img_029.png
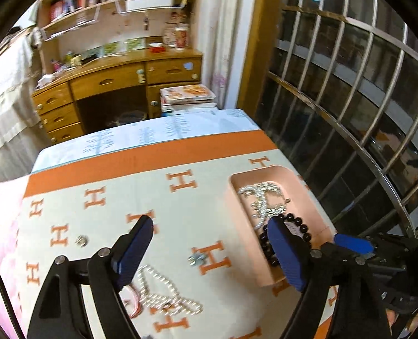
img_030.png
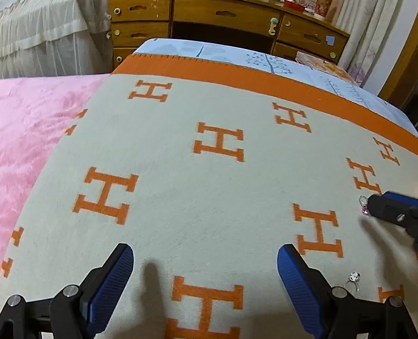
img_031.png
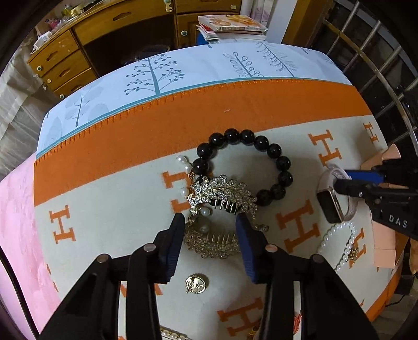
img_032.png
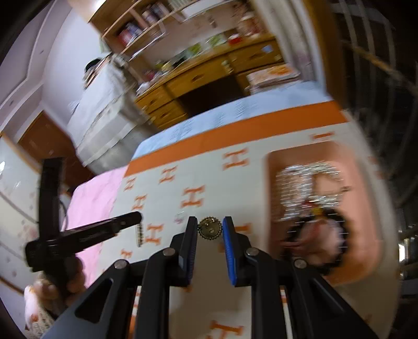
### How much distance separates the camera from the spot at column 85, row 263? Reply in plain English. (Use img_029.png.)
The spot at column 85, row 263 sits about 6.0 centimetres away.

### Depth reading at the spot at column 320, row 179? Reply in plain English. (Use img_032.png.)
It's roughly 18.8 centimetres from the lens.

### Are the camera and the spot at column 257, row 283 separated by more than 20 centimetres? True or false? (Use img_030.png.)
false

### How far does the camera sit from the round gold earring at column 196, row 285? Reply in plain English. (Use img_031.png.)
Depth: 12.3 centimetres.

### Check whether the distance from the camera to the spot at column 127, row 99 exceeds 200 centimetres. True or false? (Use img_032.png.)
false

